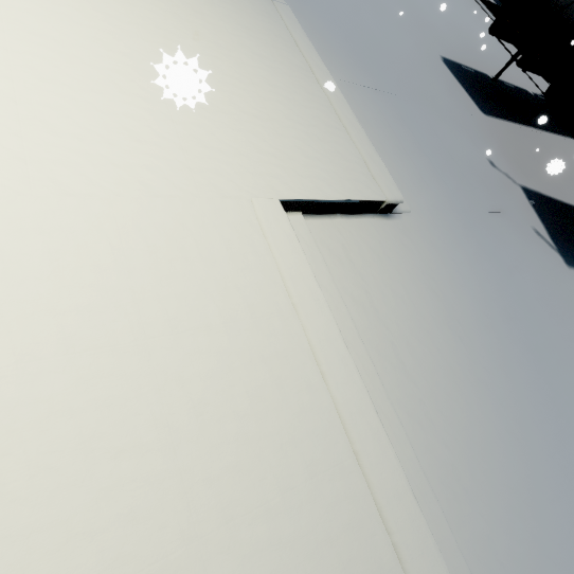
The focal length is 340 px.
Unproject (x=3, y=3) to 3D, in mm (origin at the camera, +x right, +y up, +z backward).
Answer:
(-2631, 2614, -3288)

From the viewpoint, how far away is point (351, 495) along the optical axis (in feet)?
7.69

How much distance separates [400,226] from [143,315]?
12.3 ft

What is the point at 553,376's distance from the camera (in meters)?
4.65

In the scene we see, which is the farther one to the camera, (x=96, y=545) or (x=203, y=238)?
(x=203, y=238)

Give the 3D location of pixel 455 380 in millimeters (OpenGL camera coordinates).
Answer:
(1899, -1066, -3774)

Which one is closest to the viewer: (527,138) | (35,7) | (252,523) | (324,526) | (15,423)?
(15,423)

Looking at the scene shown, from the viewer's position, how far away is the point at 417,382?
11.6 ft

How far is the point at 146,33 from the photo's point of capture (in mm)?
4031

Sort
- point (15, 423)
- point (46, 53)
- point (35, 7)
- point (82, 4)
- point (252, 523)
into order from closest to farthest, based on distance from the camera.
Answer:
1. point (15, 423)
2. point (252, 523)
3. point (46, 53)
4. point (35, 7)
5. point (82, 4)

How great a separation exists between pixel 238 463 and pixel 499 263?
5.33 metres

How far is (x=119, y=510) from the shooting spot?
69.3 inches

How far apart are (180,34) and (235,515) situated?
512cm

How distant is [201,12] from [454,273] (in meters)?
5.00

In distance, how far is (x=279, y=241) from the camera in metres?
3.23

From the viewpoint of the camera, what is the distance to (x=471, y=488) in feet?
10.3

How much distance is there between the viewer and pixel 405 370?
11.6 ft

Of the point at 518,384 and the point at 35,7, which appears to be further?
the point at 518,384

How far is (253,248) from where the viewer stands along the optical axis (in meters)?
3.10

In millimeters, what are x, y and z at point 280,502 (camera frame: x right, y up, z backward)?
(-46, -1407, -2121)

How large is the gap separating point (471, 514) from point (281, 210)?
11.1 ft

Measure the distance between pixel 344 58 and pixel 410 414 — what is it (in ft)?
22.2

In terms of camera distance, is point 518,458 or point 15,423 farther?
point 518,458
